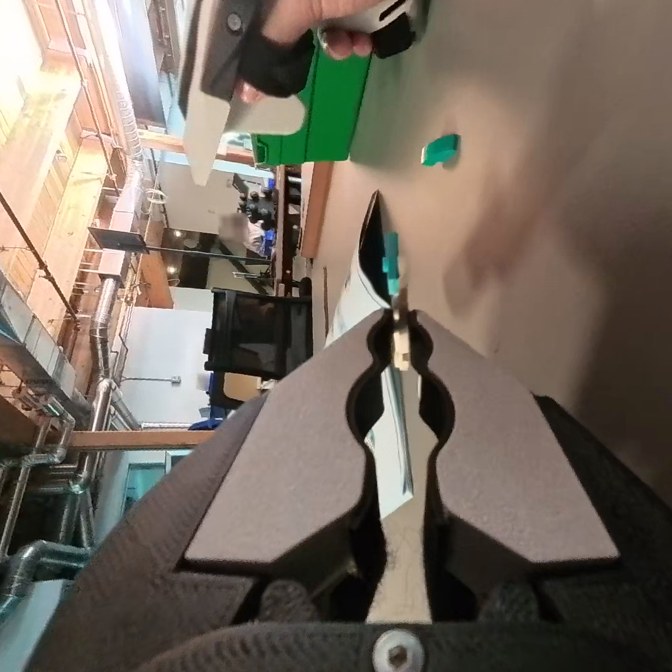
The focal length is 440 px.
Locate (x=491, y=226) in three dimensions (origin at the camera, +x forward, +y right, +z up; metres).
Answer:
(0.169, 0.063, 0.043)

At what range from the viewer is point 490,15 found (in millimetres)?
183

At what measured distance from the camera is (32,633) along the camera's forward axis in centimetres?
416.8

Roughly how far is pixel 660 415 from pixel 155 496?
0.10m

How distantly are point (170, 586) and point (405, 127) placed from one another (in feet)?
0.99

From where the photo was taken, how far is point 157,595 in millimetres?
63

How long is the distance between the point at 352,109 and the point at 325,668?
0.49m

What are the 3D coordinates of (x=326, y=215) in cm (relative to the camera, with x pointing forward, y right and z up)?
(70.2, -0.4, 18.5)

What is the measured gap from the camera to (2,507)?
183.68 inches

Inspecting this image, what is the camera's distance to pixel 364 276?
317mm

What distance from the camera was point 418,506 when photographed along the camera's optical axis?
23.0 centimetres

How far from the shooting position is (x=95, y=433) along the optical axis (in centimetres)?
508.9

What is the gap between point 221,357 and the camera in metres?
2.16

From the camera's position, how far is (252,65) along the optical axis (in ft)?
0.75

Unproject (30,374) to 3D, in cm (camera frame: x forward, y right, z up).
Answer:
(448.9, -268.2, -37.1)
